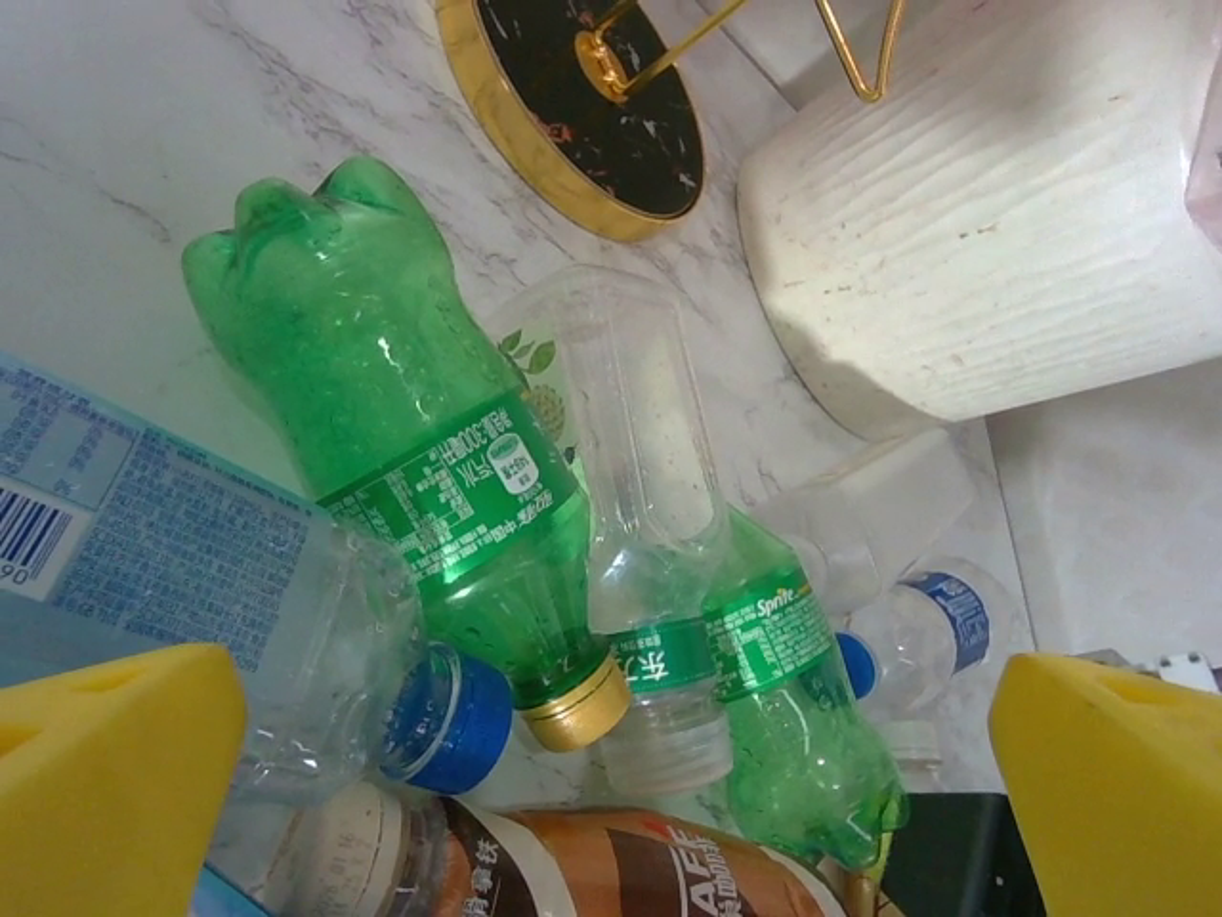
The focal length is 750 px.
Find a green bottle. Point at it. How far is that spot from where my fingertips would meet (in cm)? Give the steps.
Where the fingertips would meet: pixel (615, 688), depth ≈ 9.5 cm
Green bottle: pixel (411, 451), depth ≈ 17.0 cm
Forward = object depth - fingertip depth = 17.0 - 9.5 = 7.5 cm
Right of the fingertips ≈ -4.6 cm
Down from the fingertips ≈ -3.0 cm
Straight-line distance = sqrt(forward^2 + right^2 + down^2) = sqrt(7.5^2 + (-4.6)^2 + (-3.0)^2) = 9.3 cm
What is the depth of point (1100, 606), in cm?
65.0
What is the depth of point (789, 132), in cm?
44.2
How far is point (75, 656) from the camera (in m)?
0.111
